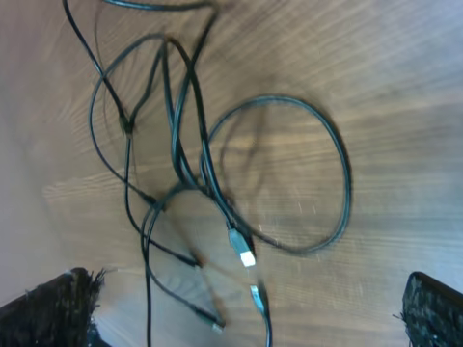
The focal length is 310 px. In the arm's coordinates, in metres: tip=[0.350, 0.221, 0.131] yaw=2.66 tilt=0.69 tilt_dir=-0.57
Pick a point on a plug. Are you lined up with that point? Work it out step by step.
Plug: at (242, 245)
Going straight down, the gripper lands at: (395, 166)
Error right in the image ≈ -0.124 m
Error up in the image ≈ -0.109 m
Image right, in the arm's axes = (cos(yaw), sin(yaw)) = (cos(2.66), sin(2.66)) = (-0.886, 0.463)
Image up, in the arm's axes = (-sin(yaw), cos(yaw)) = (-0.463, -0.886)
Move = error right · image right + error up · image up = -0.124 · (-0.886, 0.463) + (-0.109) · (-0.463, -0.886) = (0.160, 0.039) m
New position = tip + move = (0.350, 0.221) + (0.160, 0.039) = (0.510, 0.260) m
Length of the move = √(0.160² + 0.039²) = 0.165 m
Lined up (within 0.02 m)? 0.165 ≥ 0.02, so no
